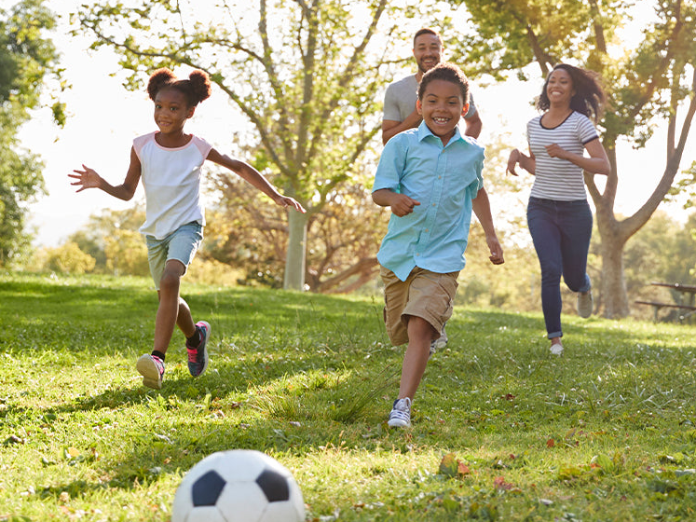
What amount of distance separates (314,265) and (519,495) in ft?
99.7

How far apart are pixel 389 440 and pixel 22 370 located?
3.39m

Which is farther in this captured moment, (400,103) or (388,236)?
(400,103)

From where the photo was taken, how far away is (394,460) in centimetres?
403

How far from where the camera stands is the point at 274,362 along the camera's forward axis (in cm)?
677

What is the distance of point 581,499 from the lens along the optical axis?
340 cm

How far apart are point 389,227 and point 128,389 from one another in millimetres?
2309

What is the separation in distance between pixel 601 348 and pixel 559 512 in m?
5.22

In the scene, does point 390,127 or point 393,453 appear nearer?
point 393,453

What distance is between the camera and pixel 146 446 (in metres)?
4.22

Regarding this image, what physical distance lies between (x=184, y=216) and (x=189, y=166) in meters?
0.36

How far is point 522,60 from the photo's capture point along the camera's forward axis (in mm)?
18567

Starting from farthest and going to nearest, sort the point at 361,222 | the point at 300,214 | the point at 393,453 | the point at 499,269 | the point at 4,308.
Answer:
the point at 499,269 > the point at 361,222 > the point at 300,214 > the point at 4,308 > the point at 393,453

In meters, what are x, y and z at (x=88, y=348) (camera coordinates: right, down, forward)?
(-2.43, 0.82, 7.41)

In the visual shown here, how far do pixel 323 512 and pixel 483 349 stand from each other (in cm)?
469

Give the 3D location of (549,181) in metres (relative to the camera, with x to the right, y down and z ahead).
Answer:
(1.86, -0.74, 7.34)

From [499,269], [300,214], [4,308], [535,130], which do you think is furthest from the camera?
[499,269]

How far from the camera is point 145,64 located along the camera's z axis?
60.5 ft

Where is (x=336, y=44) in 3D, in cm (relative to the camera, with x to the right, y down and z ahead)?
(-28, -536, 1974)

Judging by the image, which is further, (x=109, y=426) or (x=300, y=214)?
(x=300, y=214)

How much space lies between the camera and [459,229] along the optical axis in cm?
489

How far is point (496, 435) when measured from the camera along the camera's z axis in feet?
15.6

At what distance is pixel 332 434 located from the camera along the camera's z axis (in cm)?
461
